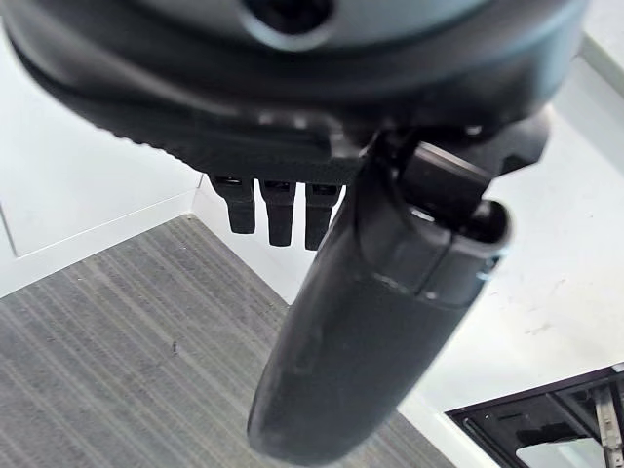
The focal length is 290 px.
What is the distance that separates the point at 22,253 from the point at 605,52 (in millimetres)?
850

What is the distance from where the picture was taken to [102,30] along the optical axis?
4.0 centimetres

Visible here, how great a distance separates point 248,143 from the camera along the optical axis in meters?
0.06

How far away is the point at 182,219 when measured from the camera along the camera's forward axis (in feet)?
2.71

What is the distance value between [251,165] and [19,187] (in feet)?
1.70

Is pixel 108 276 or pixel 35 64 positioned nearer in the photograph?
pixel 35 64

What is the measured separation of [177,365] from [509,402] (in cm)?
71.1

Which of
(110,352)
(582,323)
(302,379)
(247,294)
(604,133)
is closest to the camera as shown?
(302,379)

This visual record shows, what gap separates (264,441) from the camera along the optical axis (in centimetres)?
8.9

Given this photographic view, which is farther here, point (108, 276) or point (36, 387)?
point (108, 276)

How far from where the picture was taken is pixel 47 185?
440 millimetres

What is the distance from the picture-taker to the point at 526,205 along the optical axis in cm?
42.3

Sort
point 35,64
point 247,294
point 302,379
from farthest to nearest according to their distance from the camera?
1. point 247,294
2. point 302,379
3. point 35,64

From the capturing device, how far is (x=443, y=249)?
0.05m

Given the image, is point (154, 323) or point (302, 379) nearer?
point (302, 379)

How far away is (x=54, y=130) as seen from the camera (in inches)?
15.19

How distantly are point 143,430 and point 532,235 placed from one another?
743mm

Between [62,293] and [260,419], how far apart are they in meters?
0.71

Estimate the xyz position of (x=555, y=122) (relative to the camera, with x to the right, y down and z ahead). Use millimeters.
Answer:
(282, -150, 360)

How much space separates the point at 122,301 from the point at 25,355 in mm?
170

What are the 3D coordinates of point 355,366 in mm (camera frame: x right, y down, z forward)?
(7, 27, 65)

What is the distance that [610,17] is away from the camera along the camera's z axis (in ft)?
0.90

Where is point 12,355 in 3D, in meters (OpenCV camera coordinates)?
(-0.542, 0.192, 0.501)
